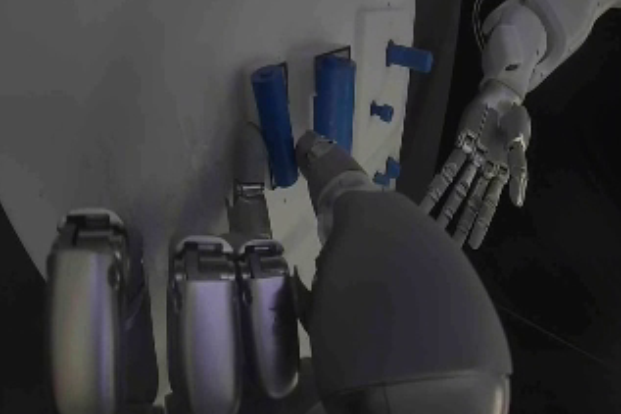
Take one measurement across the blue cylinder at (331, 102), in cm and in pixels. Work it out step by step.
Actual size ≈ 2.4 cm
Edges: (314, 102), (353, 104)
Size in the image = √((353 - 314)² + (104 - 102)²) = 39 px
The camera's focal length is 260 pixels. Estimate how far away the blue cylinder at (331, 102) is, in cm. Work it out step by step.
Distance from the camera = focal length × actual size / size in the image = 260 × 2.4 / 39 = 16.0 cm
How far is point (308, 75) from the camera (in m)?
0.150
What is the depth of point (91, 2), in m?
0.066
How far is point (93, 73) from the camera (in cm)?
7.5
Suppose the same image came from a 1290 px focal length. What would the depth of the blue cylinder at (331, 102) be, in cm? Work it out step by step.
Distance from the camera = focal length × actual size / size in the image = 1290 × 2.4 / 39 = 79.4 cm
